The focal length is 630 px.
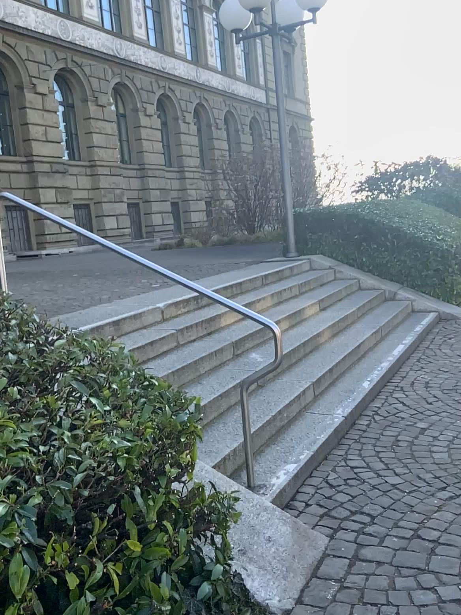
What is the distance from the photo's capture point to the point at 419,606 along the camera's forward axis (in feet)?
8.32

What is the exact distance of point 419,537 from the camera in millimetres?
3012

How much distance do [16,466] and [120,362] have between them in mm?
819

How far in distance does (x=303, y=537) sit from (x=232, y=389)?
1.40 m

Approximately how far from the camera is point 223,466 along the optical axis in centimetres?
347

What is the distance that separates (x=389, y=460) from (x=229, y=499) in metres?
1.63

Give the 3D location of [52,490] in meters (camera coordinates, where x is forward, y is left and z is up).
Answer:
(1.82, 0.51, -0.52)

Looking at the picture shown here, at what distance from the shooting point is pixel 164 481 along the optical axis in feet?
7.36

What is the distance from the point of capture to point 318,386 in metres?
5.00

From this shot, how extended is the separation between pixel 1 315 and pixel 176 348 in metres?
2.21

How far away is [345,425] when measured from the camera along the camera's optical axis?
4.44 m

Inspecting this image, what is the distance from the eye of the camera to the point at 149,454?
223cm

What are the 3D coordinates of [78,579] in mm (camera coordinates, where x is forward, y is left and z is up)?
(1907, 451, -805)

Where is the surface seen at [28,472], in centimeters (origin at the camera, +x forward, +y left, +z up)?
(184, 59, -48)

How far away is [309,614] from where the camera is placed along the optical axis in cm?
254

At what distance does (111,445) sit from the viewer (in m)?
2.08
